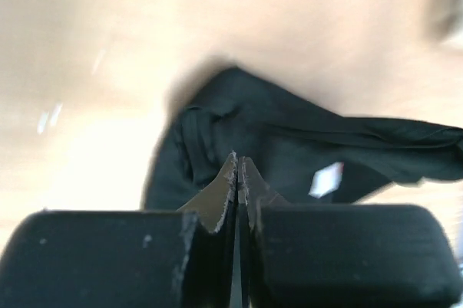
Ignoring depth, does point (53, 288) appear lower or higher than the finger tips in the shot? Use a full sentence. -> Point (53, 288) is lower in the shot.
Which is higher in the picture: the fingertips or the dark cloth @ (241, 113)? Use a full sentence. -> The dark cloth @ (241, 113) is higher in the picture.
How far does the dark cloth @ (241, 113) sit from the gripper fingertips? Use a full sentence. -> The separation between the fingertips and the dark cloth @ (241, 113) measures 161 mm.
